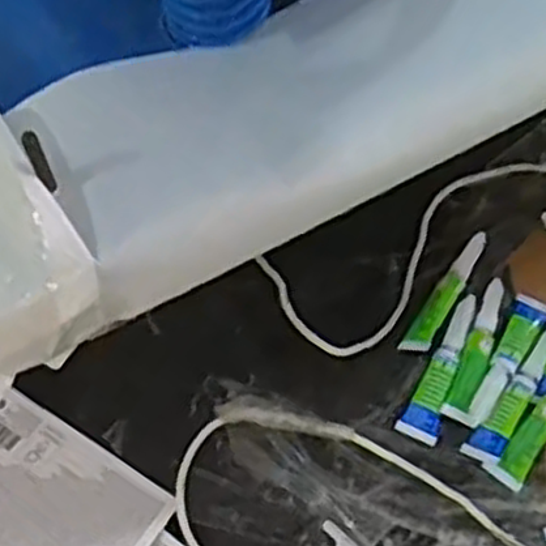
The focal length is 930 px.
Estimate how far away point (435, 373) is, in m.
0.48
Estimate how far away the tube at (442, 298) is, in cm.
50.0
